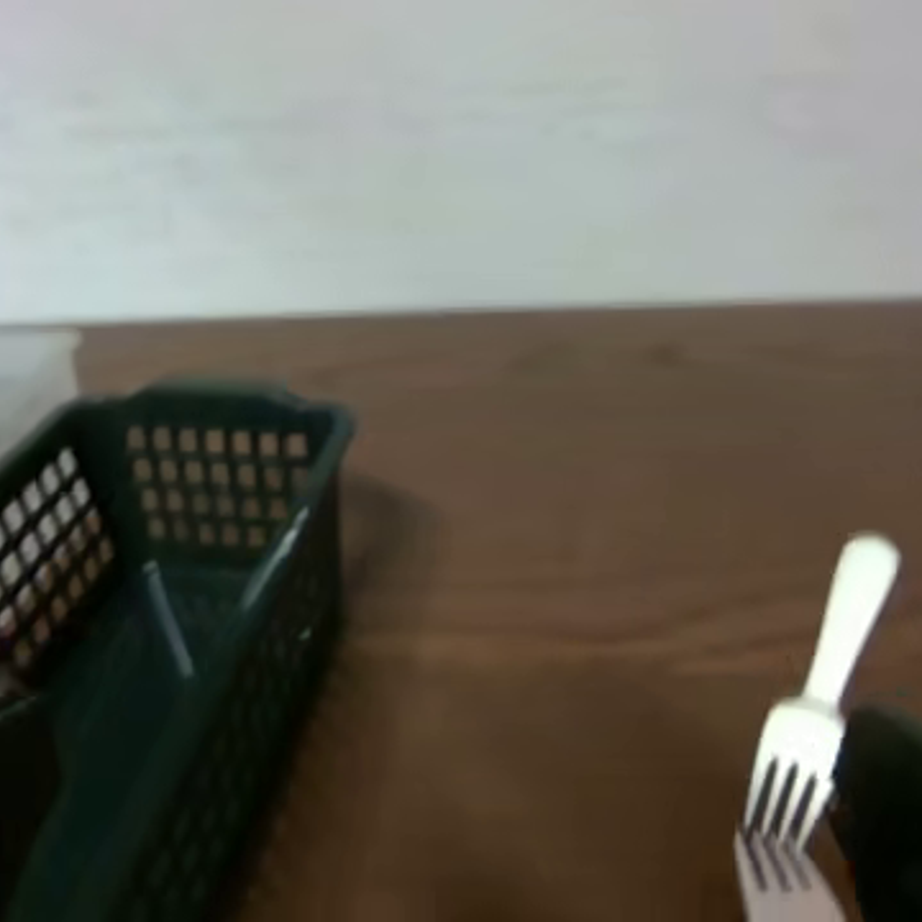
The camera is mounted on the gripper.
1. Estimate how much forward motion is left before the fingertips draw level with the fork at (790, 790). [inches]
5.2 inches
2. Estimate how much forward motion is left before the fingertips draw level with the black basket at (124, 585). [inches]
9.7 inches
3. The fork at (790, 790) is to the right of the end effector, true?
yes
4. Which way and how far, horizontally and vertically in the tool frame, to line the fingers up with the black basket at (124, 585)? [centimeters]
left: 14.4 centimeters, down: 13.8 centimeters
